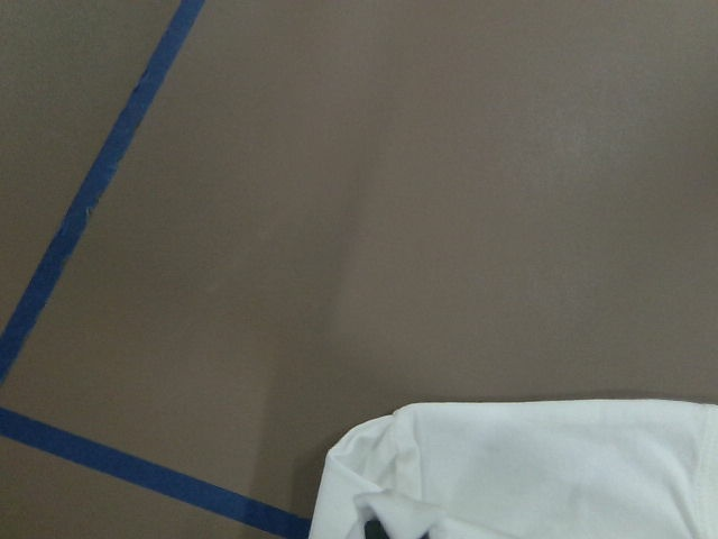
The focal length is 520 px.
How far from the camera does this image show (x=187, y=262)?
0.23 meters

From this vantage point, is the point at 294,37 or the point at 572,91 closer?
the point at 294,37

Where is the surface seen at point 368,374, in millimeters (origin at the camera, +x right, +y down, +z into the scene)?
(4, 46, 234)

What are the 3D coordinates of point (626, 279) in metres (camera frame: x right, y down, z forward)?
(0.135, 0.003, 0.263)

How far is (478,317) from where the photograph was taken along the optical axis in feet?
0.81

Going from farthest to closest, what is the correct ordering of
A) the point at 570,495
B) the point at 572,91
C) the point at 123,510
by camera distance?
the point at 572,91 > the point at 570,495 > the point at 123,510

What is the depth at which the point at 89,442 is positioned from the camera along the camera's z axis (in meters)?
0.21

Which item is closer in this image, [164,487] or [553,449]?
[164,487]

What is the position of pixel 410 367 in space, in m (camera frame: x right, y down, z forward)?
(0.023, 0.043, 0.237)

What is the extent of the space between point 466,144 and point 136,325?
177 millimetres

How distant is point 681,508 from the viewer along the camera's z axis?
0.805 feet

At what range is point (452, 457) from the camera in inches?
9.01

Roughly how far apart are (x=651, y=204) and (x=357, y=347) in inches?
6.81

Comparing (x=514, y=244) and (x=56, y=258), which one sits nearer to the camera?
(x=56, y=258)

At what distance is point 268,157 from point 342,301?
7.6 centimetres

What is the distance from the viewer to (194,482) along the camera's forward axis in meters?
0.21

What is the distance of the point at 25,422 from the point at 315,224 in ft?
0.47

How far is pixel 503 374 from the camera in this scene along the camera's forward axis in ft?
0.80

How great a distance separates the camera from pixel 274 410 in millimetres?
224

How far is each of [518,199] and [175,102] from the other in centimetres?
17.1

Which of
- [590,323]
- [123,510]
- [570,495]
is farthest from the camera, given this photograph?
[590,323]

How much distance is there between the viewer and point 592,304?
0.844 feet

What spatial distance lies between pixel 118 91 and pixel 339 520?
20.9 centimetres
